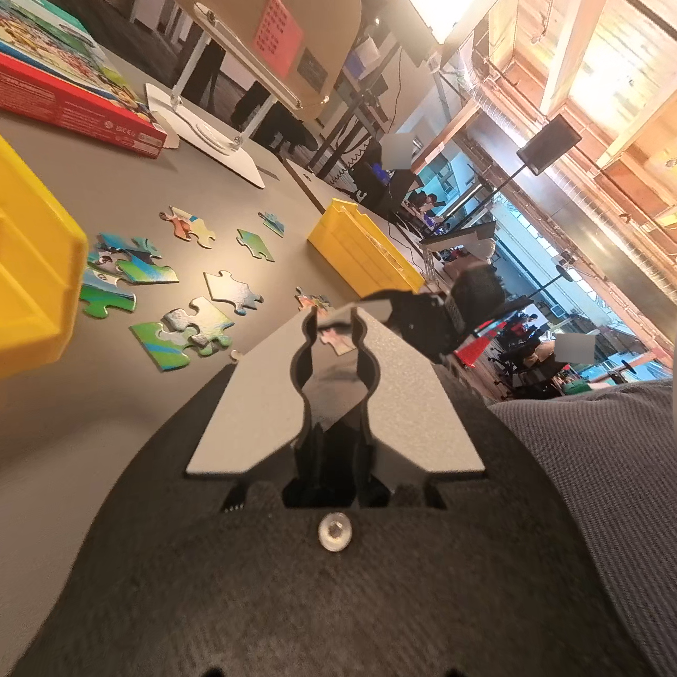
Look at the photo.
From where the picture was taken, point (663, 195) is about 434 cm away.
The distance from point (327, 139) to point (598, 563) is 124 cm.
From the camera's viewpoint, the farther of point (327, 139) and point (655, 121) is point (655, 121).
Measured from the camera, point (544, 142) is 209 cm away.
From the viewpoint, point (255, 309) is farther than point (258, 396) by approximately 27 cm.
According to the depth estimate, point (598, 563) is 19 cm from the camera.
